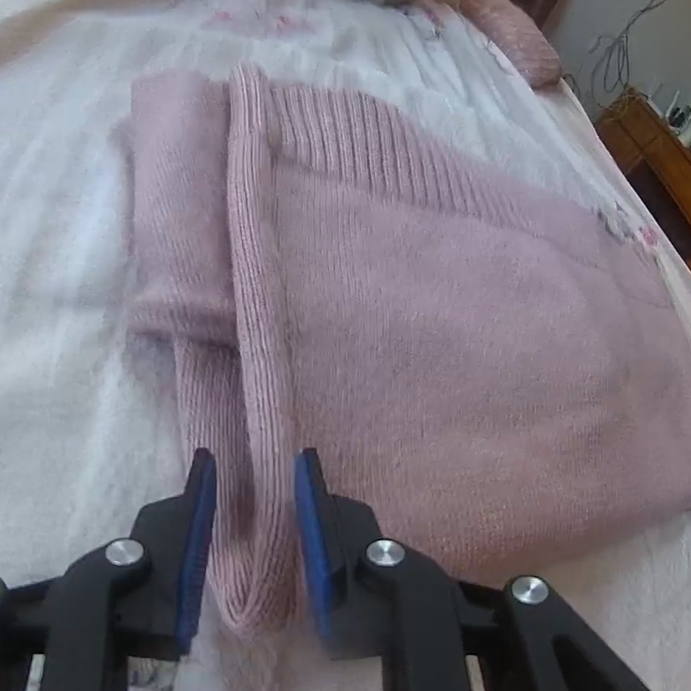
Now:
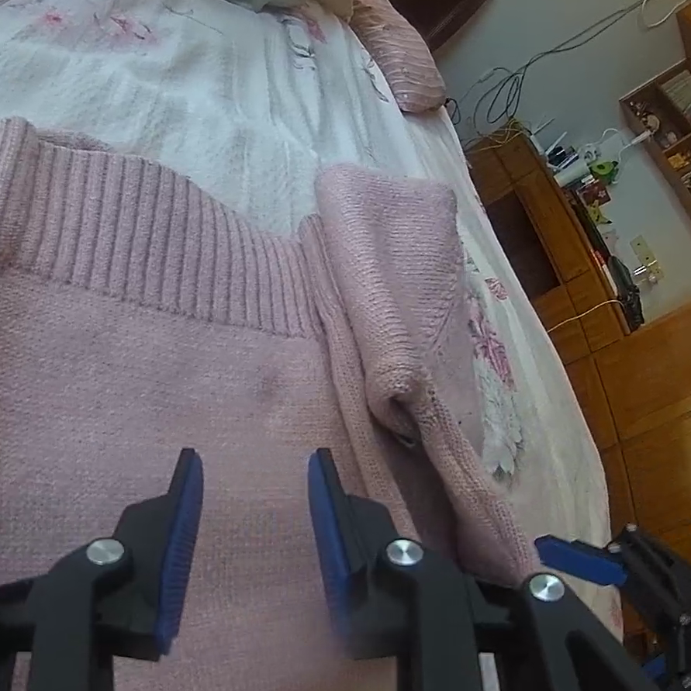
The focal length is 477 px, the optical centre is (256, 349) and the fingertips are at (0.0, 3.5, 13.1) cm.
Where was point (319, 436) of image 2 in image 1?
[547, 298]
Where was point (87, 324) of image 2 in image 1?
[347, 202]
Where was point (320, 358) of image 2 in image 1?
[532, 241]
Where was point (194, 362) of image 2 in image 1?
[436, 235]
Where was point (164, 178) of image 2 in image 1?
[379, 106]
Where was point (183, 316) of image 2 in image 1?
[419, 202]
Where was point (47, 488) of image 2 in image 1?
[339, 313]
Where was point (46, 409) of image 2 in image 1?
[328, 257]
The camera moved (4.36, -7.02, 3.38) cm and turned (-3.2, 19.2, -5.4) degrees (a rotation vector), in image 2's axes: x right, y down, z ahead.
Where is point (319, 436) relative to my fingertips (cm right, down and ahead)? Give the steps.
In image 1: (547, 298)
Lens distortion: large, but it mostly cancels out here
Corrected for the turn = (547, 298) rotated by (3.2, -19.2, 5.4) degrees = (364, 296)
Shift in y = 296 - 436 = -140 px
Pixels from centre = 296 - 349 = -53 px
Depth = (focal length * move down - pixels from centre * move ahead) / shift = (477 * (-7.02) - (-53) * 3.38) / (-140) = (-3348.54 - (-179.14)) / (-140) = -3169.4 / (-140) = 22.6 cm
Right of the camera = (x - centre x) * depth / focal length = (319 - 256) * 22.6 / 477 = 3.0 cm
Down from the camera = (y - centre y) * depth / focal length = (436 - 349) * 22.6 / 477 = 4.1 cm
Offset = (right, down, depth) - fingertips = (3.0, 4.1, 22.6) - (0.0, 3.5, 13.1) = (3.0, 0.6, 9.5) cm
Between the fingers? no
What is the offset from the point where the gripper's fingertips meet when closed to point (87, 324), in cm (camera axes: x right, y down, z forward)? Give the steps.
In image 1: (347, 202)
Lens distortion: small
Corrected for the turn = (347, 202) rotated by (3.2, -19.2, 5.4) degrees = (201, 176)
Shift in y = 176 - 324 = -148 px
Pixels from centre = 176 - 349 = -173 px
Depth = (focal length * move down - pixels from centre * move ahead) / shift = (477 * (-7.02) - (-173) * 3.38) / (-148) = (-3348.54 - (-584.74)) / (-148) = -2763.8 / (-148) = 18.7 cm
Right of the camera ~ -6.9 cm
Down from the camera ~ -1.0 cm
Offset = (right, down, depth) - fingertips = (-6.9, -1.0, 18.7) - (0.0, 3.5, 13.1) = (-6.9, -4.5, 5.6) cm
Between the fingers? no
